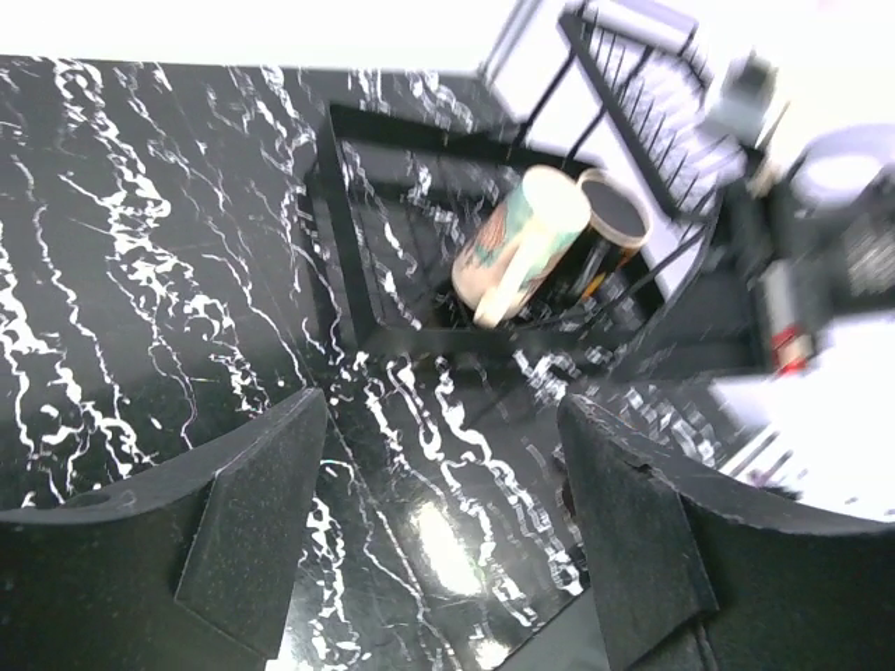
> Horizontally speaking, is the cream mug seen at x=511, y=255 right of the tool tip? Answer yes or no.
yes
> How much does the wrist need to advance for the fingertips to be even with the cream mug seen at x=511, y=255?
12.7 inches
